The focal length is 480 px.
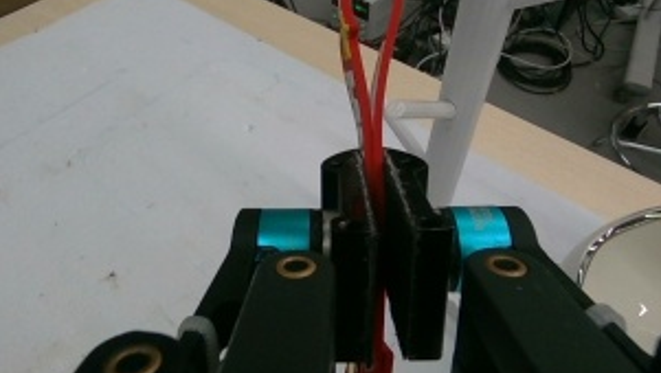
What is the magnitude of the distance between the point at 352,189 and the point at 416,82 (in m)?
0.348

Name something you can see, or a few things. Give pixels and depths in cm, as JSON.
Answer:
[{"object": "white stand", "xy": [486, 31], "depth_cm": 17.6}]

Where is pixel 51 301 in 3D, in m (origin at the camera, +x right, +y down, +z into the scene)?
(-0.174, 0.072, 0.294)

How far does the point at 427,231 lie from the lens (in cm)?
7.8

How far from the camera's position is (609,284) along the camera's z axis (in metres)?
0.236

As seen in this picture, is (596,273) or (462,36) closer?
(462,36)

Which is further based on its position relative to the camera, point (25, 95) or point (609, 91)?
point (609, 91)

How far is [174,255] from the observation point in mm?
315

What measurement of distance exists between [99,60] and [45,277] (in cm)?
23.2

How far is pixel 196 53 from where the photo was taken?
452 millimetres

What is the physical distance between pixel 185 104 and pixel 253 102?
59 millimetres

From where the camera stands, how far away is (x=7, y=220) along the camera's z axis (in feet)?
1.091

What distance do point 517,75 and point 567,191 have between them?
3.802 feet

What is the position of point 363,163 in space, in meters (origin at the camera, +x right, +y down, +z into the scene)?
(0.007, -0.005, 0.106)

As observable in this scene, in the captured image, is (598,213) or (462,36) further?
(598,213)

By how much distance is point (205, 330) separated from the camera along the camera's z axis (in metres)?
0.067

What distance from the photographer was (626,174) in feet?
1.227

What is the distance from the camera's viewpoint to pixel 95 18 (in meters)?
0.491
